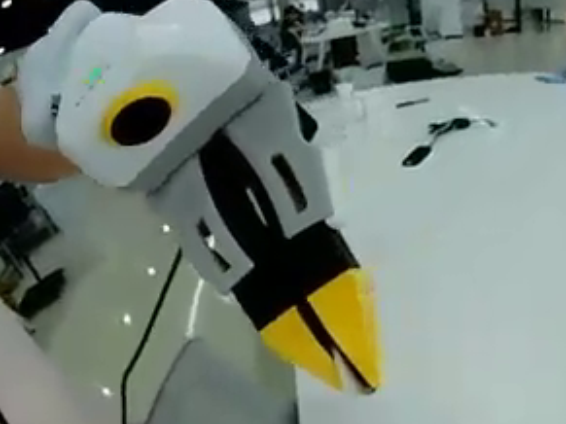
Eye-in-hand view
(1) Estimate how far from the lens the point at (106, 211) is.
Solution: 411.3 cm, roughly.
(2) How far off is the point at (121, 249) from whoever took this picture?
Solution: Its depth is about 322.5 cm.
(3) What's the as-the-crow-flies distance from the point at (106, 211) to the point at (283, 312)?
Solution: Around 438.6 cm.
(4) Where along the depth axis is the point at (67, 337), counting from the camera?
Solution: The point at (67, 337) sits about 246.2 cm away.
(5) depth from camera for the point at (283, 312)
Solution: Maybe 16.0 cm.
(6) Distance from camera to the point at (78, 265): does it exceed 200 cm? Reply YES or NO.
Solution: YES
